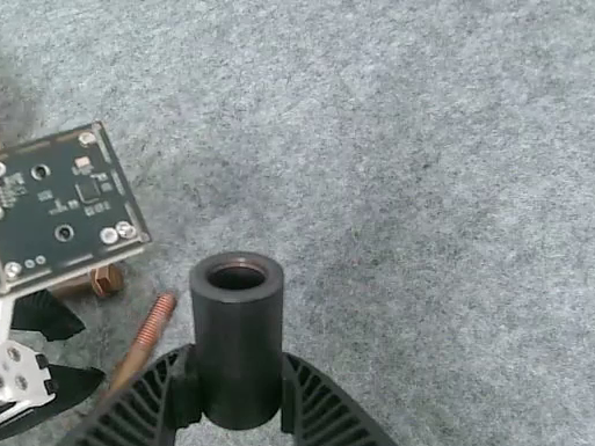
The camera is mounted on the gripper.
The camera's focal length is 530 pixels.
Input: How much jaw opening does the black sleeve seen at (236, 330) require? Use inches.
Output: 0.8 in
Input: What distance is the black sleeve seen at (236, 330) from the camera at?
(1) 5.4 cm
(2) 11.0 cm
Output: 2
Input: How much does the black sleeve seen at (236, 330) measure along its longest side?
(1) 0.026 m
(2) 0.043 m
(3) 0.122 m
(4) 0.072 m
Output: 2
